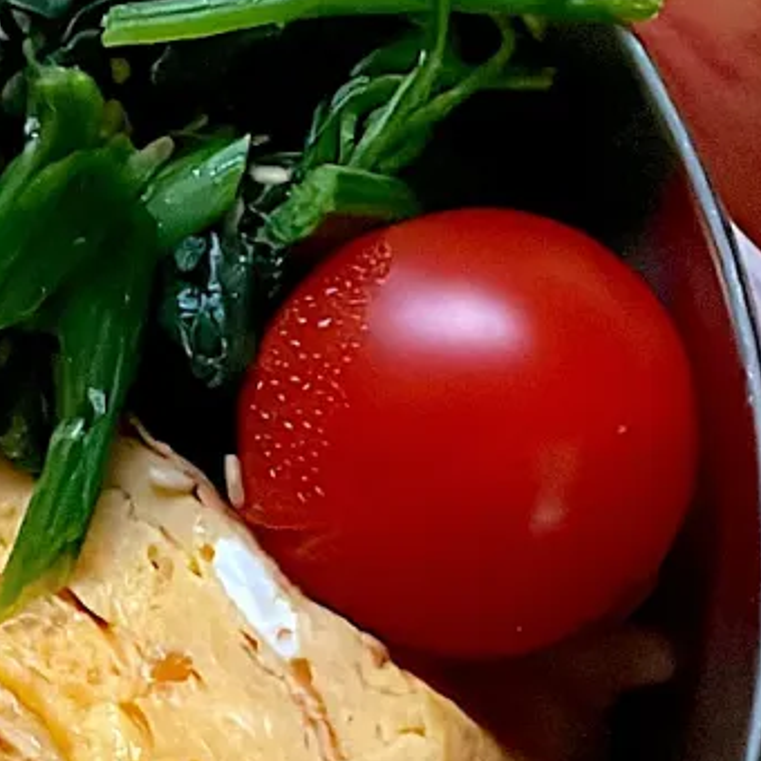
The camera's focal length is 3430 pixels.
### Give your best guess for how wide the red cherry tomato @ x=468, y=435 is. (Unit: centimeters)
2.8 cm

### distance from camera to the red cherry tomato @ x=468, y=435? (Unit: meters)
0.207 m

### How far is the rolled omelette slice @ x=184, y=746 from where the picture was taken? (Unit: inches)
8.2 in

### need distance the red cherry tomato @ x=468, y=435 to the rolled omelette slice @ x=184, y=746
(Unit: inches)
1.0 in

